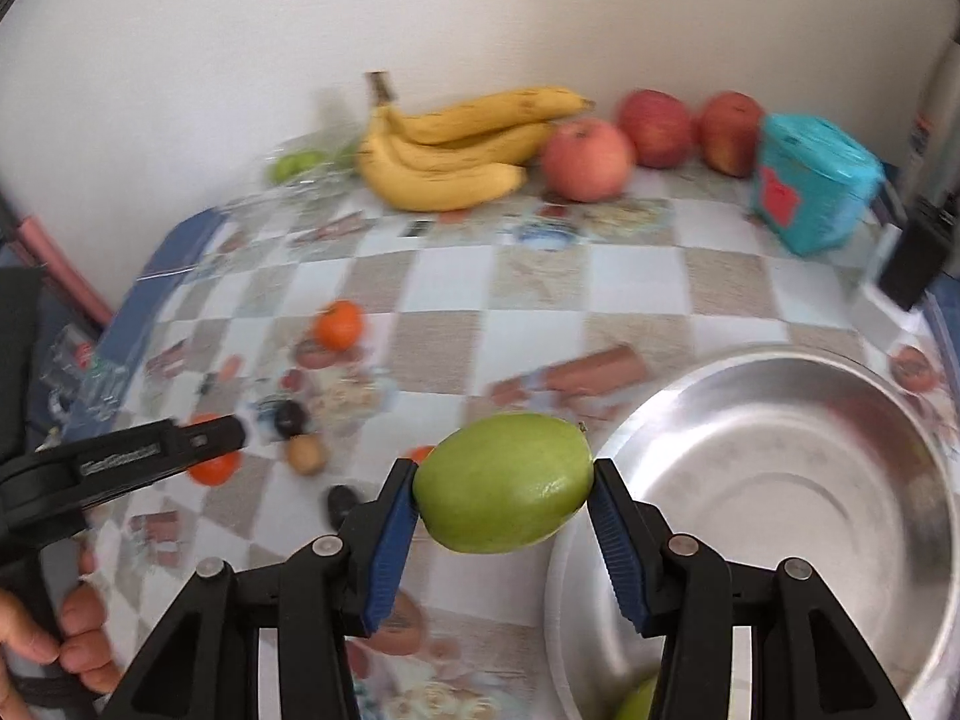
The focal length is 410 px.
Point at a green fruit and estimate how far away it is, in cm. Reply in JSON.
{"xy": [507, 478], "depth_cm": 9.9}
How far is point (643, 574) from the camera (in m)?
0.070
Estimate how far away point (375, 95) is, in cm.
31.5
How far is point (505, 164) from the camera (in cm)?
32.1
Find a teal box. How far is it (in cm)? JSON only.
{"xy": [817, 182], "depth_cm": 18.1}
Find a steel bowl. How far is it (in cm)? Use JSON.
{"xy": [772, 454], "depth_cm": 17.5}
